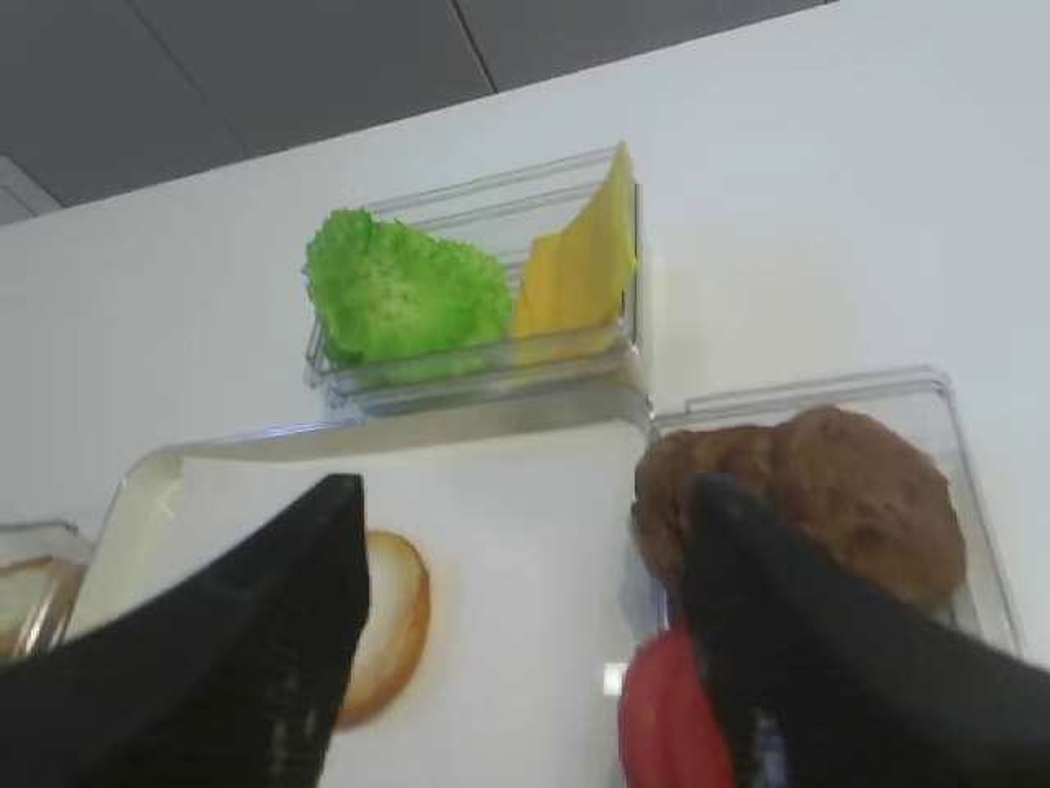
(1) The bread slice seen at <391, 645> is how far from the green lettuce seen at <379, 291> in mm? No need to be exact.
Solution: 211
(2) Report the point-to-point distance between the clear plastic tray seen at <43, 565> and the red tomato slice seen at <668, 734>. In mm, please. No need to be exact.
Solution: 431
